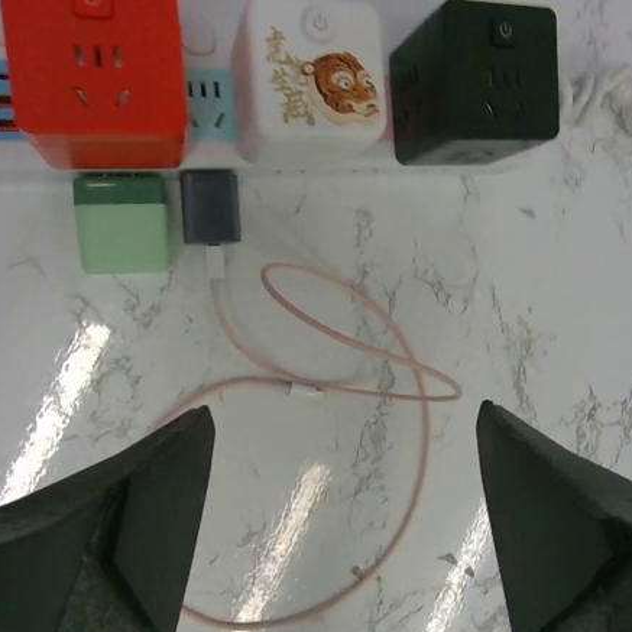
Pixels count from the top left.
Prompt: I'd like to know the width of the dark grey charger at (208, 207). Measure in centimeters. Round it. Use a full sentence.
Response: For the dark grey charger at (208, 207), the width is 3 cm.

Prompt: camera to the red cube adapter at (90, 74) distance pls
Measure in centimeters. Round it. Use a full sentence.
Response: The camera is separated from the red cube adapter at (90, 74) by 20 cm.

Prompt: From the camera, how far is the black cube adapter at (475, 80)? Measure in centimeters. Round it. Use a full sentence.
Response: In this image, the depth of the black cube adapter at (475, 80) is roughly 24 cm.

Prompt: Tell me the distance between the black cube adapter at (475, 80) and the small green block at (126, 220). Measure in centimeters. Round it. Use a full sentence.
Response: distance from the black cube adapter at (475, 80) to the small green block at (126, 220) is roughly 17 cm

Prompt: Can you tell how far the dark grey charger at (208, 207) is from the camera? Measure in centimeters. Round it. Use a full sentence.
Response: Looking through the camera, the dark grey charger at (208, 207) is about 28 cm away.

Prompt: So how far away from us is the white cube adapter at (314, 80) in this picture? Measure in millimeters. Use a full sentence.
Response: The white cube adapter at (314, 80) sits 223 mm from the camera.

